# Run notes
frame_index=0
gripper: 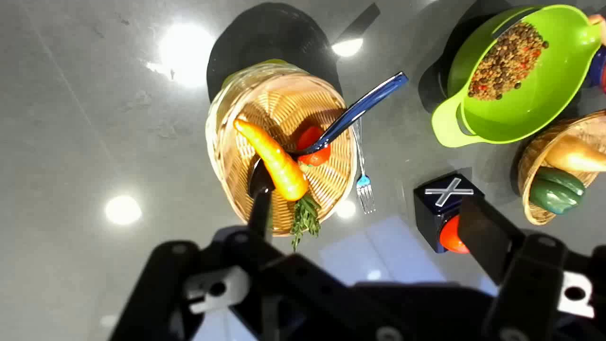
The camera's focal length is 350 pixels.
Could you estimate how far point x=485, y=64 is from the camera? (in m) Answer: Approx. 0.522 metres.
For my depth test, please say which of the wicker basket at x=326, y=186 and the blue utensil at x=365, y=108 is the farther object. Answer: The wicker basket.
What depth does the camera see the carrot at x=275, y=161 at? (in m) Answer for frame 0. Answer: Approx. 0.464 metres.
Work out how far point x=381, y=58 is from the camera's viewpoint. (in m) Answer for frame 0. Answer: Approx. 0.501 metres.
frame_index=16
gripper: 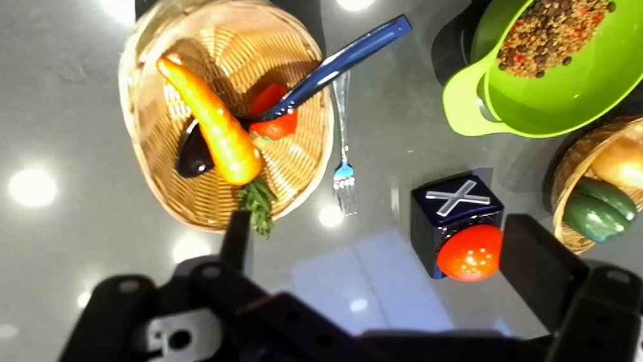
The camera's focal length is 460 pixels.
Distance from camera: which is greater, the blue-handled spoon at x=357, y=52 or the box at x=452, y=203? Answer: The box.
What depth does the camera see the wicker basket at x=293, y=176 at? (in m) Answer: Approx. 0.508 metres.
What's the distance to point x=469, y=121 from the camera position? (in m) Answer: Approx. 0.483 metres.
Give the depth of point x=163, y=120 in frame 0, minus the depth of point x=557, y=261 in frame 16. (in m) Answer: 0.350 metres.
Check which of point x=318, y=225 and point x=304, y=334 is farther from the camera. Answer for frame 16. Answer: Point x=318, y=225.
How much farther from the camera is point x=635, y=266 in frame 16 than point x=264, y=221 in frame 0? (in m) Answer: 0.778 metres.
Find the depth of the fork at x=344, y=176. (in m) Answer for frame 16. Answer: Approx. 0.581 metres.
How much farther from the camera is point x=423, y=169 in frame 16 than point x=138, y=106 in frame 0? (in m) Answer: 0.146 metres.
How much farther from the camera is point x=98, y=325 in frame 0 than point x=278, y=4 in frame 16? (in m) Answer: 0.194 metres.
